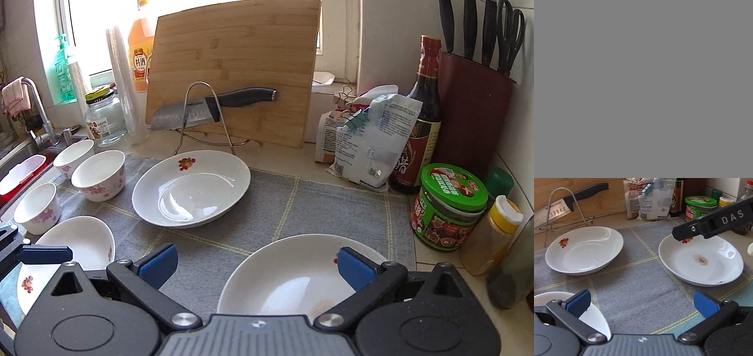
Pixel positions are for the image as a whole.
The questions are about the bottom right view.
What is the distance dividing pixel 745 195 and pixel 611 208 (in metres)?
0.407

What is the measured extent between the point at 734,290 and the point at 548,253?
395mm

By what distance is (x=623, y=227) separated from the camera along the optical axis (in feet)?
1.524

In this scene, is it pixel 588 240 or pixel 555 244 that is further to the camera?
pixel 588 240

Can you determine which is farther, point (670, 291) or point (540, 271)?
point (540, 271)

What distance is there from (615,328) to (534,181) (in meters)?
0.426

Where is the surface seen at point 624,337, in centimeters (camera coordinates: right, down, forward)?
(-0.8, 3.1, 6.5)

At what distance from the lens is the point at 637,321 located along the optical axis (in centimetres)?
23.2

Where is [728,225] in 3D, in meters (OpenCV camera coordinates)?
(0.074, -0.034, 0.119)

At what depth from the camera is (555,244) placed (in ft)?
1.125

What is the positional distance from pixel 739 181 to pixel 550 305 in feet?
1.821

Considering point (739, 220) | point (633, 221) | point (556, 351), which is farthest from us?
point (633, 221)

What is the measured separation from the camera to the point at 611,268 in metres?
0.321

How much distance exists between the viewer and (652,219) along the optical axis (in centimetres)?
49.2

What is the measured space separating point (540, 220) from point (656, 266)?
0.331 m

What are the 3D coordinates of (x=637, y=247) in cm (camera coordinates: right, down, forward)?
(-1.4, -4.7, 38.0)

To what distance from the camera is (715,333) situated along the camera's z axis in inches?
2.49

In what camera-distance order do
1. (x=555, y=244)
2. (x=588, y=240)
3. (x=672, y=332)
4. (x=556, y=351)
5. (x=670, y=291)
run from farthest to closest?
(x=588, y=240), (x=555, y=244), (x=670, y=291), (x=672, y=332), (x=556, y=351)

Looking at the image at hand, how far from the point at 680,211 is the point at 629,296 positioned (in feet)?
1.251

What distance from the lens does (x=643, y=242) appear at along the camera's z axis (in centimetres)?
39.4

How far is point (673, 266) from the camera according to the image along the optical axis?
321 millimetres

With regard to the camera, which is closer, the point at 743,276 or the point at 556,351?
the point at 556,351

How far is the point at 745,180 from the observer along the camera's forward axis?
1.250 feet
